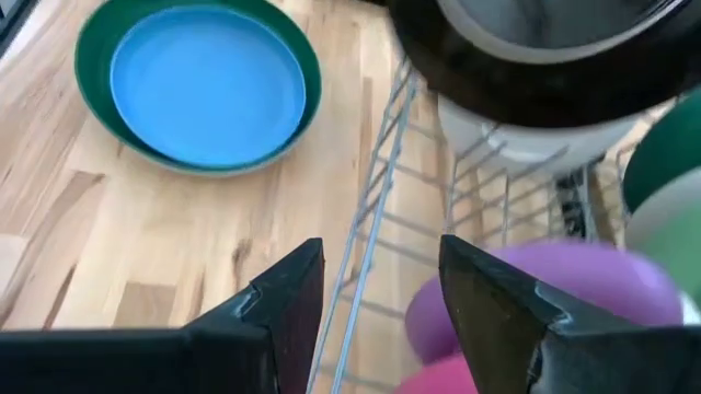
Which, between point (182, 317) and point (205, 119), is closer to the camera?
point (182, 317)

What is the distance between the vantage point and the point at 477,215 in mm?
474

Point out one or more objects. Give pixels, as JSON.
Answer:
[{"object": "purple plate", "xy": [602, 279]}]

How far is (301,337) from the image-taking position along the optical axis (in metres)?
0.076

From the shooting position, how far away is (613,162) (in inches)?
22.62

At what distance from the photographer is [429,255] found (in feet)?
1.411

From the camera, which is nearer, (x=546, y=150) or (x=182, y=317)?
(x=182, y=317)

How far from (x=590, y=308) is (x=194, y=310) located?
34.2 centimetres

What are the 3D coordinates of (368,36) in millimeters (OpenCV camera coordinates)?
(29, -250, 551)

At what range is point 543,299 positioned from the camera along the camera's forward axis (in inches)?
2.57

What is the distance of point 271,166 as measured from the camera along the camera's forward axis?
41.6 centimetres

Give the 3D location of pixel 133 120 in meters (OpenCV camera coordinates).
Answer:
(-0.223, -0.079, 0.363)

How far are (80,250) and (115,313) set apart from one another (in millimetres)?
69

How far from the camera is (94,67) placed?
1.193ft

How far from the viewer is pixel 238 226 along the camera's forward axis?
1.238ft

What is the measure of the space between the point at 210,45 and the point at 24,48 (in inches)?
7.70

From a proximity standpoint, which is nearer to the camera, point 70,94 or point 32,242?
point 32,242

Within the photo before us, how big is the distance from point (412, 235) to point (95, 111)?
1.173ft
